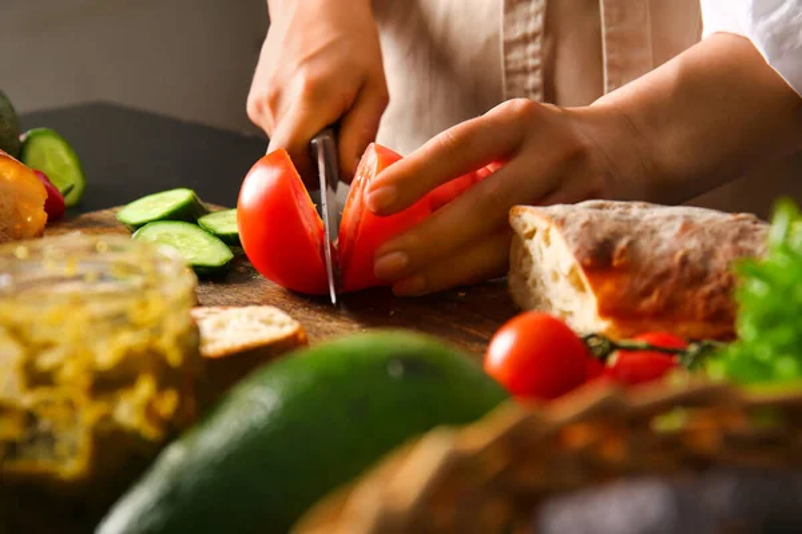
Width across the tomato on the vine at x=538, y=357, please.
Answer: 4.1 centimeters.
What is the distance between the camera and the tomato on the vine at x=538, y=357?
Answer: 53.2 centimeters.
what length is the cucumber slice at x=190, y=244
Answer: 5.4 centimeters.
